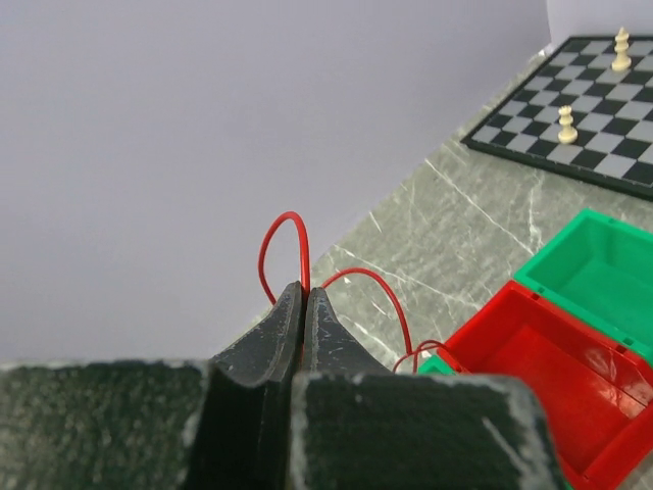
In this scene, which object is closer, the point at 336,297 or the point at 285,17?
the point at 285,17

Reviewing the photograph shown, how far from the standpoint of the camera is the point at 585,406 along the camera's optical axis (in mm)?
404

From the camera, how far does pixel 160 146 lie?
1.742ft

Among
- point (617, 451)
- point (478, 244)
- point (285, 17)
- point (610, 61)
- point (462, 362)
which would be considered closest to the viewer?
point (617, 451)

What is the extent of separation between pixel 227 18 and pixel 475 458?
580 mm

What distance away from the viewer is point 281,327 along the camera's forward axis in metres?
0.101

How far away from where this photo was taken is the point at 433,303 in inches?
22.37

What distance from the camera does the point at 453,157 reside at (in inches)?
28.85

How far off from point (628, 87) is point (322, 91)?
47.0 centimetres

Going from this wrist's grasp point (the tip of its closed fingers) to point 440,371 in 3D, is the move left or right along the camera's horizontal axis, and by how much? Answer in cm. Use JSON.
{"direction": "right", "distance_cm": 12.9}

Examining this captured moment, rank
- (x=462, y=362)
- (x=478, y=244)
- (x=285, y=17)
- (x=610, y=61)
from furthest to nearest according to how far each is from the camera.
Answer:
(x=610, y=61) > (x=478, y=244) > (x=285, y=17) > (x=462, y=362)

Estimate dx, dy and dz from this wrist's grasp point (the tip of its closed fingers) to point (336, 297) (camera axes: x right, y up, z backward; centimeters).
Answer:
(2.4, -6.5, -51.4)

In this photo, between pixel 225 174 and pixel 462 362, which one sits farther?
pixel 225 174

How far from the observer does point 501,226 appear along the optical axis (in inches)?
23.31

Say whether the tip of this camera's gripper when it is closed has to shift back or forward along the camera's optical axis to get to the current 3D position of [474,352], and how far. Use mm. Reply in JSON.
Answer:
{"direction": "forward", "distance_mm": 310}

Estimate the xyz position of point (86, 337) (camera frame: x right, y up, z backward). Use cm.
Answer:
(-36.0, -13.5, -59.6)

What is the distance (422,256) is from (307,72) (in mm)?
328

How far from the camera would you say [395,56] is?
64.5cm

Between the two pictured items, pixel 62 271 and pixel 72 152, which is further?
pixel 62 271

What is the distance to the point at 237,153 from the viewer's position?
58.6 centimetres

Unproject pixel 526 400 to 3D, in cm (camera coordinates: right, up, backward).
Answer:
(1.7, -1.3, -3.3)

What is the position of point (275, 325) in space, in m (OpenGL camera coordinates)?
(-0.013, -0.020, -0.102)

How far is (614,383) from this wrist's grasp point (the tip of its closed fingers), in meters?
0.405

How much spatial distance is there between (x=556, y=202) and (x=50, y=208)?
683 millimetres

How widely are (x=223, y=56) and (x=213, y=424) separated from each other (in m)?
0.563

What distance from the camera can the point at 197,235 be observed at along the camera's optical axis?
24.10 inches

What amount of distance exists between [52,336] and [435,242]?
0.588m
